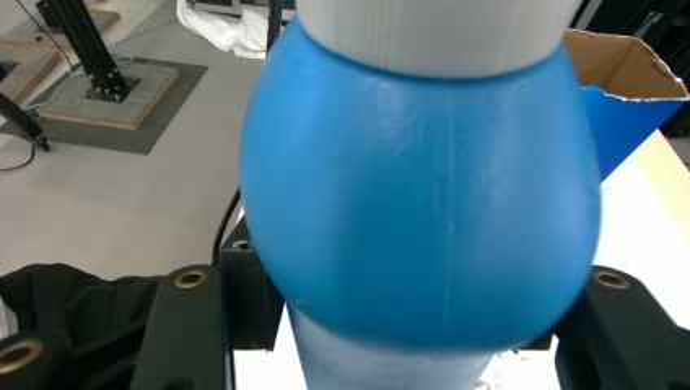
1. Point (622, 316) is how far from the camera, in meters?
About 0.064 m
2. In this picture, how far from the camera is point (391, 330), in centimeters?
About 5.5 cm
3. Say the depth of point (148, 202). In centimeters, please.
About 120.5 cm
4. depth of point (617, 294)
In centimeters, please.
About 7.1 cm
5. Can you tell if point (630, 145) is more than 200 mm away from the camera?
Yes
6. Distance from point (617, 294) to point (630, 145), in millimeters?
About 344 mm
